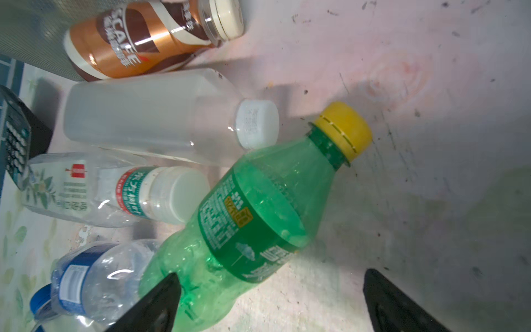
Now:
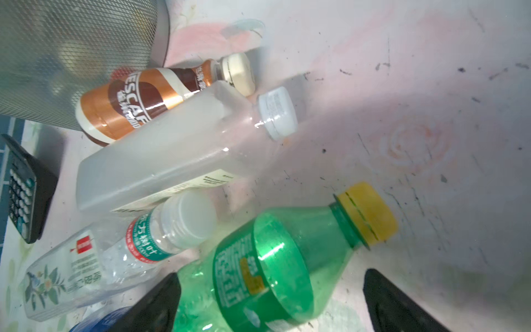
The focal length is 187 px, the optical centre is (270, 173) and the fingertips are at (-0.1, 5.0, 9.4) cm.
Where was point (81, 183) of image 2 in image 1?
[70, 110]
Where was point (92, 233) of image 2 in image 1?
[87, 165]
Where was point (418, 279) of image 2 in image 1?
[384, 209]
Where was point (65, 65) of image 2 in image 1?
[57, 2]
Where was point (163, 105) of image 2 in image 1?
[151, 41]
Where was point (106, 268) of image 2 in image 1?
[92, 202]
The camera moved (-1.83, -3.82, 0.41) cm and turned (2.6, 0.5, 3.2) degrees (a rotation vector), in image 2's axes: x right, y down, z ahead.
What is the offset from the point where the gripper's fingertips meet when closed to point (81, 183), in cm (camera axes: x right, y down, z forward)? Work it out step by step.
Match in image 1: (70, 110)
Lens distortion: small, but non-square pixels can throw off triangulation
Depth by eye ~ 16.9 cm
Right of the camera = (x - centre x) * depth / focal length = (81 - 270) * 16.9 / 187 = -17.1 cm
Down from the camera = (y - centre y) * depth / focal length = (183 - 173) * 16.9 / 187 = 0.9 cm
Offset = (right, down, depth) - fingertips = (-17.1, 0.9, 16.9) - (-0.1, 5.0, 9.4) = (-17.0, -4.1, 7.5) cm
Would the fingertips close on that exact spot? no
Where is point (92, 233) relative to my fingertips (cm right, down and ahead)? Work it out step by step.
Match in image 1: (87, 165)
Lens distortion: small, but non-square pixels can throw off triangulation
Depth by eye ~ 14.9 cm
Right of the camera ~ -14.2 cm
Down from the camera ~ 4.5 cm
Offset = (right, down, depth) - fingertips = (-14.2, 4.5, 14.9) - (-0.1, 5.0, 9.4) = (-14.1, -0.5, 5.5) cm
Would the fingertips close on that exact spot? no
